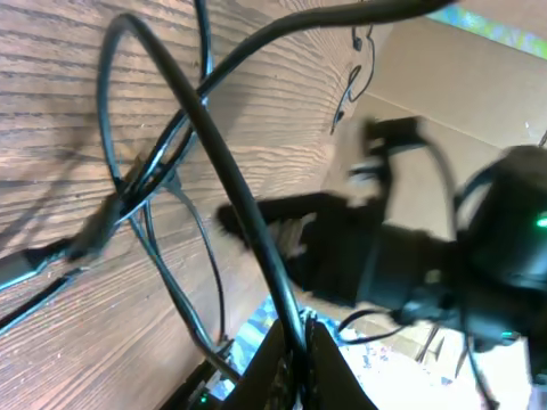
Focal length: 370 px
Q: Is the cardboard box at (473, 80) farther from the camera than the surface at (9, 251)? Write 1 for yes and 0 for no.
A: 1
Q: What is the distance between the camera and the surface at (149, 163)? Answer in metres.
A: 0.218
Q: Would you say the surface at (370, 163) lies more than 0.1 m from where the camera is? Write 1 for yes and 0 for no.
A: 1
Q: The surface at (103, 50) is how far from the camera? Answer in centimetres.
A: 15.6
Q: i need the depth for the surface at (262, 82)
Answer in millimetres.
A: 322
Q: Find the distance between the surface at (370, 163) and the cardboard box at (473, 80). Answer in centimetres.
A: 77.2
